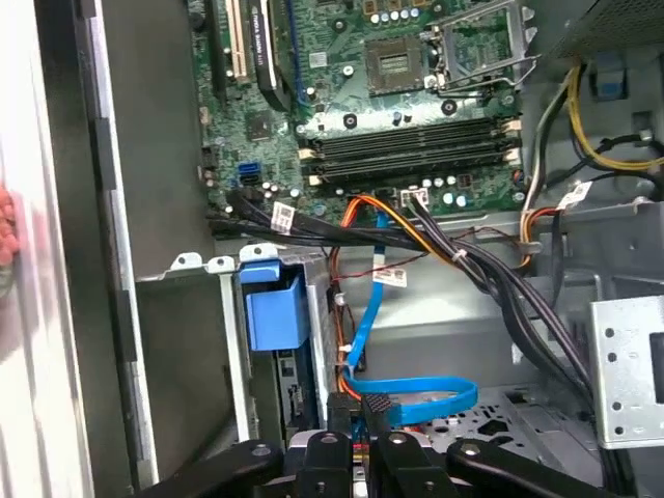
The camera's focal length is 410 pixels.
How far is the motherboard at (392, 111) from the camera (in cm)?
31.4
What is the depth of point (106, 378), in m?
0.176
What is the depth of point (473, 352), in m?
0.327
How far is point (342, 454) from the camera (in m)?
0.105
